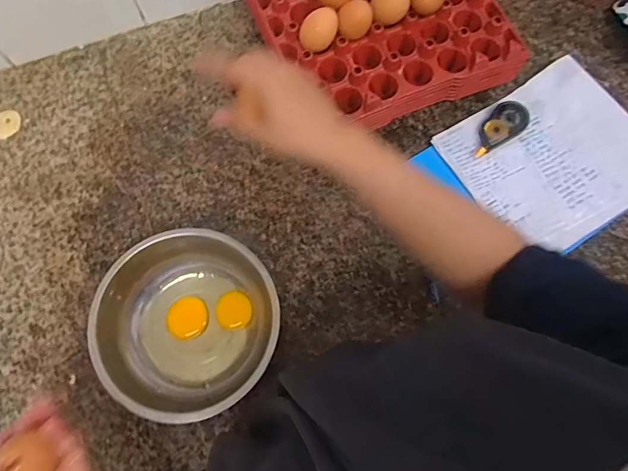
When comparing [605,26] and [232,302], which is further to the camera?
[605,26]

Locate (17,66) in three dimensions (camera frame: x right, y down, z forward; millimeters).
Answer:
(-438, -249, 664)

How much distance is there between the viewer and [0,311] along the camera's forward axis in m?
0.56

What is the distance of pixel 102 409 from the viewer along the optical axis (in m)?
0.53

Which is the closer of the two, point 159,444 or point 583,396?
point 583,396

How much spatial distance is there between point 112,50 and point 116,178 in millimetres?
212

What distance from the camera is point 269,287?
0.51 metres

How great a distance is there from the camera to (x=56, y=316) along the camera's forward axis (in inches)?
21.99

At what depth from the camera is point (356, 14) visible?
0.56 metres

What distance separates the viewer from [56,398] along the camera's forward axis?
52.9 centimetres

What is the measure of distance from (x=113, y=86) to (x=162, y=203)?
20.1 cm

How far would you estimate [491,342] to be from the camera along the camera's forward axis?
290 millimetres

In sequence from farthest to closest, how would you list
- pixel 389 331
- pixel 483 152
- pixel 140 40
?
1. pixel 140 40
2. pixel 483 152
3. pixel 389 331

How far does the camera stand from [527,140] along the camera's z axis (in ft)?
2.06

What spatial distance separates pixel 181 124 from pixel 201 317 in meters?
0.28

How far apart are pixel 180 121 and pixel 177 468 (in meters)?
0.44

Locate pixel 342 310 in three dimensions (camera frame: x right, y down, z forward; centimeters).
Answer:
(3.5, 9.2, 56.4)

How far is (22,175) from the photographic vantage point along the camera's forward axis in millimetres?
615

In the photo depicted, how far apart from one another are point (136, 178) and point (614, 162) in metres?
0.63

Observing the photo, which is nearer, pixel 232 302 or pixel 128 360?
pixel 128 360

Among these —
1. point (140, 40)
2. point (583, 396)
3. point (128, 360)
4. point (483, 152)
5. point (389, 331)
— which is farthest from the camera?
point (140, 40)

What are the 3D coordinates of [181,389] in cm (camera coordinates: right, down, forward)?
(-15.2, 17.6, 51.9)

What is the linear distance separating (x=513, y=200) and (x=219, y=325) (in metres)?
0.41
